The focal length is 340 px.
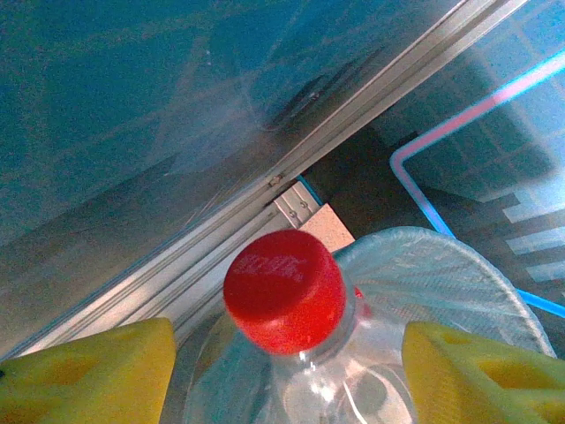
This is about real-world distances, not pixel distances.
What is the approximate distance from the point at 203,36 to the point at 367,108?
36.7cm

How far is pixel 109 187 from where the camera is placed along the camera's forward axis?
0.128 meters

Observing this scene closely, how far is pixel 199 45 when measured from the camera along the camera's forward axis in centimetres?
8.0

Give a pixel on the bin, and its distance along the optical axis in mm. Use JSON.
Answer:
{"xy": [440, 274], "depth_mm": 256}

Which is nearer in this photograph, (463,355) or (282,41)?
(463,355)

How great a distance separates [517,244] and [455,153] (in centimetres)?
13.6

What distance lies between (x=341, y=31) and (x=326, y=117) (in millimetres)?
287

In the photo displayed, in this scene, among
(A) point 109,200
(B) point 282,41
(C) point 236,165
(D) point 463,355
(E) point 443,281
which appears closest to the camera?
(D) point 463,355

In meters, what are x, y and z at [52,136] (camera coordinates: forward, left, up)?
(0.074, 0.050, 0.016)

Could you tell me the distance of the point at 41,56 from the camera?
0.053 meters

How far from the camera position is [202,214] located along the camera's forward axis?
44.0cm

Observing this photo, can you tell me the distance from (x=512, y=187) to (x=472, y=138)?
2.83 inches

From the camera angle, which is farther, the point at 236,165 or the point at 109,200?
the point at 236,165

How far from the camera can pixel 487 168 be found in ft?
1.270

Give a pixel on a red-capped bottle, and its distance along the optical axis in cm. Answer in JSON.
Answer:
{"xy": [283, 287], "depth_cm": 8.1}

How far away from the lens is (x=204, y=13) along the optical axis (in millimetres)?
70

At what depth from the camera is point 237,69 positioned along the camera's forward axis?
0.108m

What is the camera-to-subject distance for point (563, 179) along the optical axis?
0.346m

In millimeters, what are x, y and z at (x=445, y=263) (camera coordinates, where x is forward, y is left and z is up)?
(247, -118, -38)
